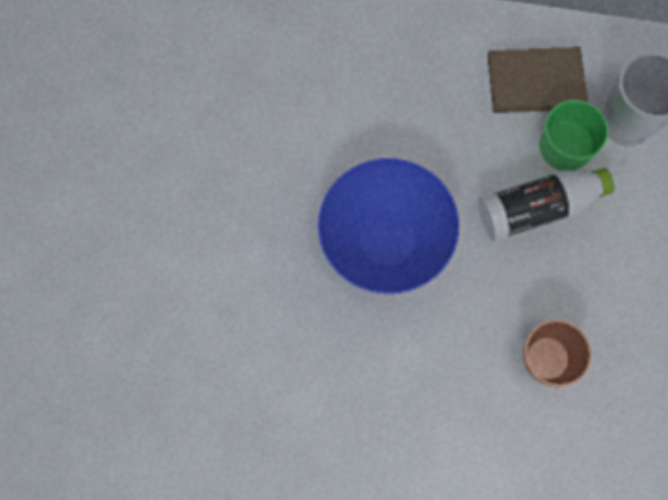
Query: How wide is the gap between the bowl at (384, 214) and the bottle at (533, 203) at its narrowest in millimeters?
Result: 33 mm
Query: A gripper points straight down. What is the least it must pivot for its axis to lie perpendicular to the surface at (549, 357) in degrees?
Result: 0 degrees
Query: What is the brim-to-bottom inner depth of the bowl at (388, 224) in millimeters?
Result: 52 mm
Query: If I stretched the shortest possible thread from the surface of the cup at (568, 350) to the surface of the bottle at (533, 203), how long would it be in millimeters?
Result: 101 mm
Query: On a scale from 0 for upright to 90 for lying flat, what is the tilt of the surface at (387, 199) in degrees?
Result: 47 degrees
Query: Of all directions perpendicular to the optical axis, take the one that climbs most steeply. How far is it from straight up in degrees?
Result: 75 degrees
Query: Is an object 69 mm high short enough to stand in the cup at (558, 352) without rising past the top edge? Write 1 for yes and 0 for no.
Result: 0
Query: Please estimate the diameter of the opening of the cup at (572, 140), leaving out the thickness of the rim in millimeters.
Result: 64 mm
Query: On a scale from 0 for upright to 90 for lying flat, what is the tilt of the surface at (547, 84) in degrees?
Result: 90 degrees
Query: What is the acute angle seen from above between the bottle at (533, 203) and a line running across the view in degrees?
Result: 17 degrees
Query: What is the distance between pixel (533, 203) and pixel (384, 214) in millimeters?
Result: 161 mm
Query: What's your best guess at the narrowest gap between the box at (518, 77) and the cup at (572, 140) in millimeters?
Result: 12 mm
